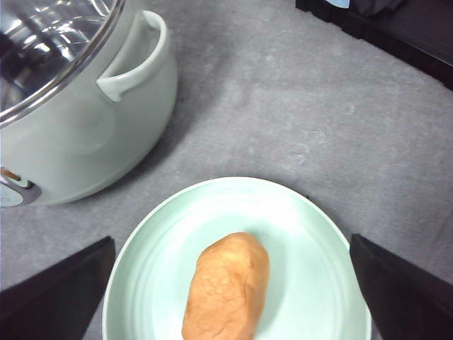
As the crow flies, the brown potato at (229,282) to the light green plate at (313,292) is 7.7 centimetres.
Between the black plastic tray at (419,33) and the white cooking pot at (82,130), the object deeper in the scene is the black plastic tray.
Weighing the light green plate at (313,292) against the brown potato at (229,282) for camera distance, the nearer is the brown potato.
